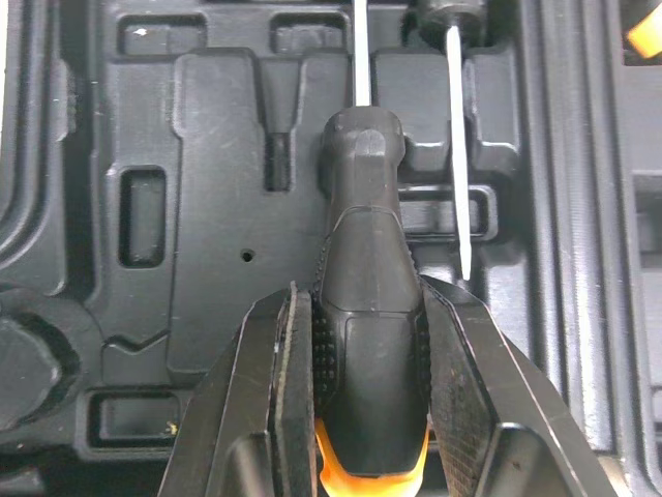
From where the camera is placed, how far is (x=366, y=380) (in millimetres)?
75

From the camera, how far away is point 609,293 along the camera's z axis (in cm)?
10.3

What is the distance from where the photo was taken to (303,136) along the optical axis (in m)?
0.11

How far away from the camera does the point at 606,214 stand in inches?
4.16

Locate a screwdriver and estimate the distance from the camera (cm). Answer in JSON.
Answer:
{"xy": [363, 176], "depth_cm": 8.8}

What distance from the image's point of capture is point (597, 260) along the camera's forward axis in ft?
0.34

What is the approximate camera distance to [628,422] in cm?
9.9

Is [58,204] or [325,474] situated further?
[58,204]

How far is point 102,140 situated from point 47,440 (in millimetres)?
83

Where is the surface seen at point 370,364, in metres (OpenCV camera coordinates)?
(0.007, 0.022, 0.075)

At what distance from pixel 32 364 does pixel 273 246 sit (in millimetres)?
68

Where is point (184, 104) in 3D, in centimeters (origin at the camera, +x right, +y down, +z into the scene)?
(-4.1, -4.1, 11.4)

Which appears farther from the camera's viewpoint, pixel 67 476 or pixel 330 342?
pixel 67 476

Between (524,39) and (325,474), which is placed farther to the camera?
(524,39)

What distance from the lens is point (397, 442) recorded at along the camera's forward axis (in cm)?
7.5

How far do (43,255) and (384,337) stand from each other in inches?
3.58

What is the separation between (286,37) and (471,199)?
7.6cm

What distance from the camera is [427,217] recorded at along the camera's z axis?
11.5 centimetres
